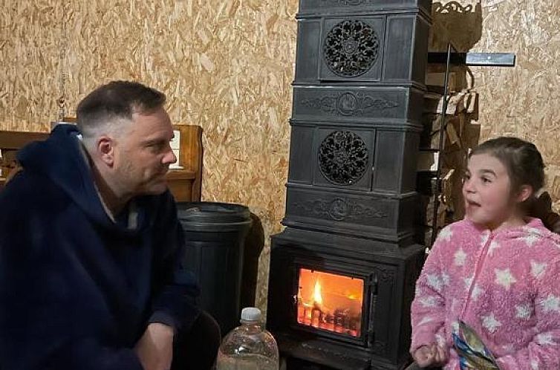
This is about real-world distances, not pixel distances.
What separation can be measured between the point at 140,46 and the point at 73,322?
2.36 m

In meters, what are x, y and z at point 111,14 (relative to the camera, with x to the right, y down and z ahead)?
(-0.99, -1.00, 3.50)

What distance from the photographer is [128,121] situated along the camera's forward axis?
5.05ft

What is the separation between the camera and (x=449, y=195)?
2693mm

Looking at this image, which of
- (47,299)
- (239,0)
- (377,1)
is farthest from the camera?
(239,0)

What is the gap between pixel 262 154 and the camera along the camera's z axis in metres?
3.10

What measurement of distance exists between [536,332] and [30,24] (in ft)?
11.7

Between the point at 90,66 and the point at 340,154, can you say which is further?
the point at 90,66

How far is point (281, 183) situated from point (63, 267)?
175cm

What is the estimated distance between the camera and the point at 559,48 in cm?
247

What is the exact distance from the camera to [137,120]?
60.9 inches

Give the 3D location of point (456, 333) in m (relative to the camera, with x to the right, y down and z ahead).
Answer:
(0.49, 0.42, 1.67)

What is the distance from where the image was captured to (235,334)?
8.07 feet

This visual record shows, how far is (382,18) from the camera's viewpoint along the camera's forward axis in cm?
235

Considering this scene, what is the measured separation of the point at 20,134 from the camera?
334 centimetres

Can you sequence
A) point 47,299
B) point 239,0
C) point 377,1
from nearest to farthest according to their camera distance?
point 47,299 < point 377,1 < point 239,0

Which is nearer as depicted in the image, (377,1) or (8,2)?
(377,1)

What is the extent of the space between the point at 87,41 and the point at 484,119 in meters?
2.37

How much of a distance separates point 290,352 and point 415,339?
33.6 inches

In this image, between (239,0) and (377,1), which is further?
(239,0)

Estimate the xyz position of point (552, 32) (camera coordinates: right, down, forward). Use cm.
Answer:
(113, -63, 247)

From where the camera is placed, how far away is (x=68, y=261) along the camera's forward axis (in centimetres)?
140

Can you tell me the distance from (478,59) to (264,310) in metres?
1.63
